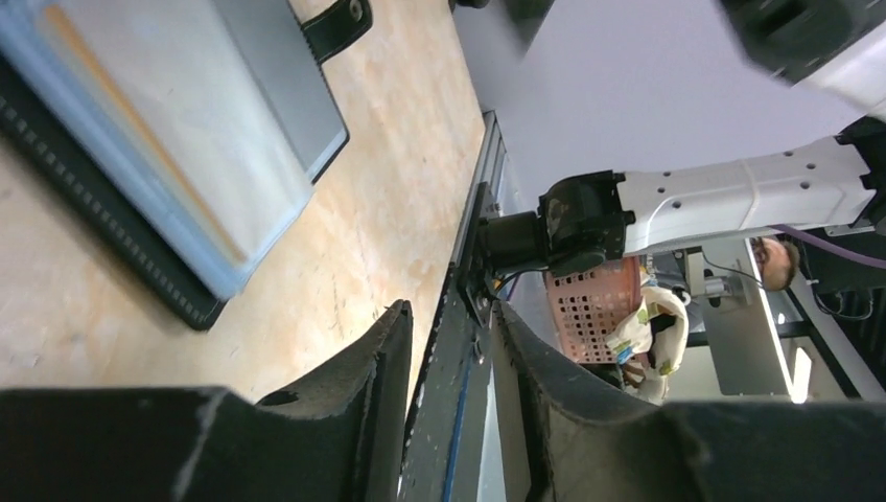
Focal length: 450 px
The approach-axis offset between the TCP and the open card holder at 157,136 is 1.3 inches.
Seen from the wrist camera, the open card holder at 157,136 is offset from the fingertips by 3.5 inches left.
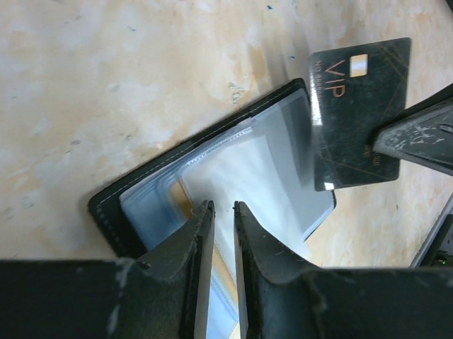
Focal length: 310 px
The approach-axis offset between the TCP and the dark card marked VIP is 2.1 inches.
Seen from the wrist camera, the dark card marked VIP is offset from the fingertips by 3.1 inches right.
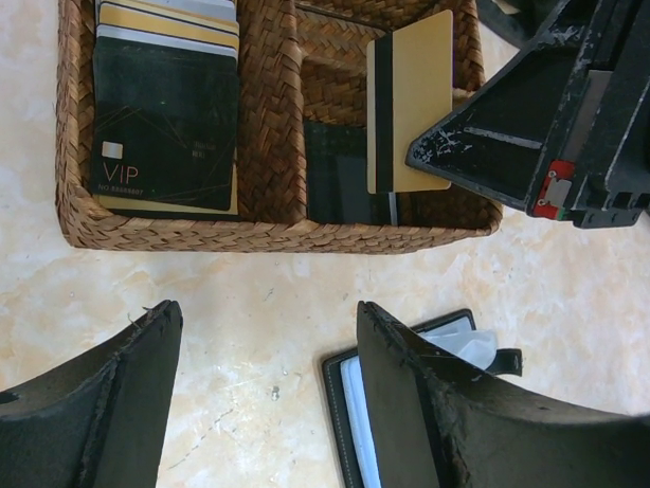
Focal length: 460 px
The approach-axis offset between the TCP and the woven wicker tray at 267,231 is 2.8 inches.
